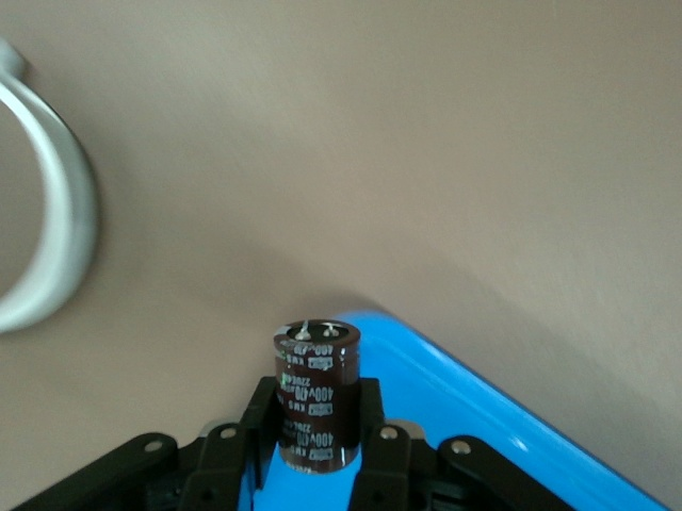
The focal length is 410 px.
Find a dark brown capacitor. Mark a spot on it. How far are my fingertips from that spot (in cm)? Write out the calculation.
Where the fingertips would meet: pixel (318, 416), depth ≈ 16.4 cm
Dark brown capacitor: pixel (317, 393), depth ≈ 13.3 cm
Ahead = object depth - fingertip depth = 13.3 - 16.4 = -3.1 cm
Right of the fingertips ≈ 0.1 cm
Down from the fingertips ≈ -1.9 cm
Distance = √(ahead² + right² + down²) = √((-3.1)² + 0.1² + (-1.9)²) = 3.6 cm
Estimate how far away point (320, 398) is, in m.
0.134
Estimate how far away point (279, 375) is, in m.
0.141
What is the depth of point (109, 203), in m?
0.252
